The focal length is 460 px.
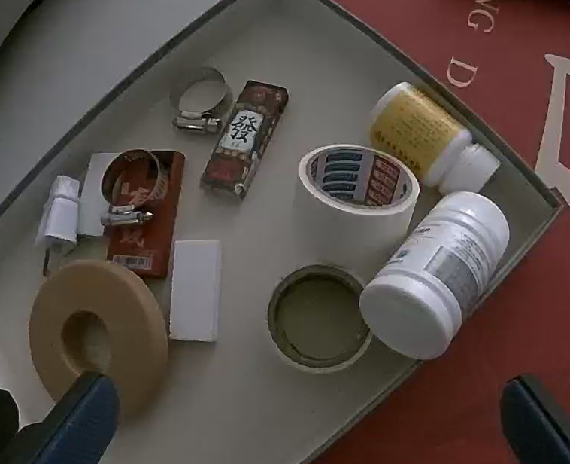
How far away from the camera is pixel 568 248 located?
0.694 ft

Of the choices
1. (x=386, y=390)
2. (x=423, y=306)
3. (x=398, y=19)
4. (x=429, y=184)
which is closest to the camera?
(x=423, y=306)

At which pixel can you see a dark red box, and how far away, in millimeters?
[245,141], 238 millimeters

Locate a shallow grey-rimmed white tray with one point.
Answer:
(228, 450)

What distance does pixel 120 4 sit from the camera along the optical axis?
34.63 inches

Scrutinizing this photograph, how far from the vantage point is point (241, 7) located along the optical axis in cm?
24.9

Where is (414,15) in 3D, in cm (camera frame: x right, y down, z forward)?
(8.0, -13.6, 25.9)

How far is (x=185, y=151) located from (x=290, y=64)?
0.257 feet

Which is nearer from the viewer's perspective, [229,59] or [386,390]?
[386,390]

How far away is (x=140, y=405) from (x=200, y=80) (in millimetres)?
182

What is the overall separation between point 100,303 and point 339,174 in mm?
131

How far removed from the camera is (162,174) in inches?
9.09

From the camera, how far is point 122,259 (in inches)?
9.05

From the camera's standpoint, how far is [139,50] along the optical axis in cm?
83.8

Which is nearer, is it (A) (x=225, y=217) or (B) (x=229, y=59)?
(A) (x=225, y=217)

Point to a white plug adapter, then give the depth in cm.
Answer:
[59,217], 23.1 cm

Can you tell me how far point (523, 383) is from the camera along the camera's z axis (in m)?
0.093

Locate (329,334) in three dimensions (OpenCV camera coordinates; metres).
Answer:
(0.021, 0.048, 0.213)

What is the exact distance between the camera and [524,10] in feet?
0.822

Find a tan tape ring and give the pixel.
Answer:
(98, 324)

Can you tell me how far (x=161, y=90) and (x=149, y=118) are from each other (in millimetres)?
18
